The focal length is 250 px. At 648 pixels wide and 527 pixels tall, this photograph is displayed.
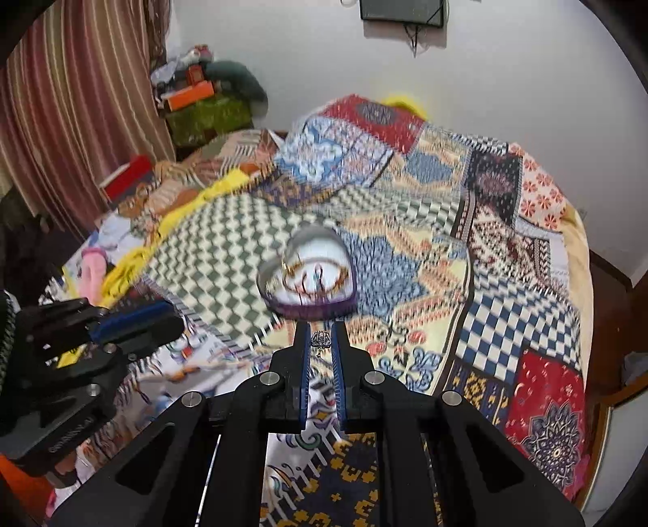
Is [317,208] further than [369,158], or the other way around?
[369,158]

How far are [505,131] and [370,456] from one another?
4.633ft

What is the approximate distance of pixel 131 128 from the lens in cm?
114.3

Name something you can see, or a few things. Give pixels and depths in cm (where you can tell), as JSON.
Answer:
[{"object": "small silver ornate earring", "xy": [321, 339]}, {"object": "box", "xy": [310, 276], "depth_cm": 24.7}]

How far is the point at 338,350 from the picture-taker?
94 mm

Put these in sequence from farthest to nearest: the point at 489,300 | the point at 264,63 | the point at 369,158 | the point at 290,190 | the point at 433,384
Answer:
the point at 264,63 → the point at 369,158 → the point at 290,190 → the point at 489,300 → the point at 433,384

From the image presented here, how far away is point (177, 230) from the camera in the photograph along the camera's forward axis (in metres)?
0.344

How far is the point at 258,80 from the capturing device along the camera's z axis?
1274 mm

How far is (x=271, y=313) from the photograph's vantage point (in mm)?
256

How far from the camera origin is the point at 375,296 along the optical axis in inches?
9.74

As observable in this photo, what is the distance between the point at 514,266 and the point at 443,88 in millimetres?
1122

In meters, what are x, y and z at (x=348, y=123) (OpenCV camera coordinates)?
(0.075, -0.331, 0.504)

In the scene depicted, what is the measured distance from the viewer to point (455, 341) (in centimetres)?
19.0

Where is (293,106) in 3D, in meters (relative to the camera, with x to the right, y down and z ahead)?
(-0.138, -1.026, 1.347)

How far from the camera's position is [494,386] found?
0.169 meters

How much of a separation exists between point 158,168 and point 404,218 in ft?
3.267

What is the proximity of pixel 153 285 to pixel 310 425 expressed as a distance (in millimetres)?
279

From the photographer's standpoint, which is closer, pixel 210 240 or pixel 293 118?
pixel 210 240
